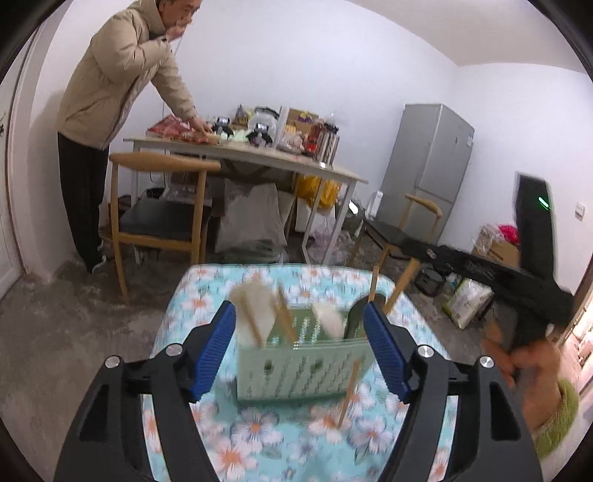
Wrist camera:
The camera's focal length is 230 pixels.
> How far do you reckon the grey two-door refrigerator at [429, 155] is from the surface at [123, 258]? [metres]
~2.49 meters
